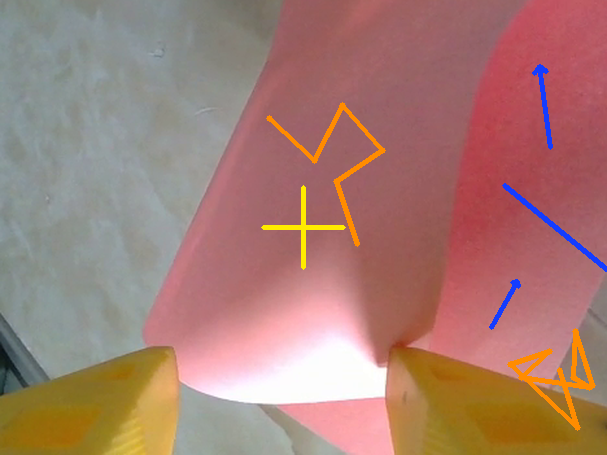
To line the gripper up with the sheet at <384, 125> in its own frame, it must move 3.0 cm up.
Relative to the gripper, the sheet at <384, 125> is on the right.
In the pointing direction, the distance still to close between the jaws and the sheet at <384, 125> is 5.1 cm.
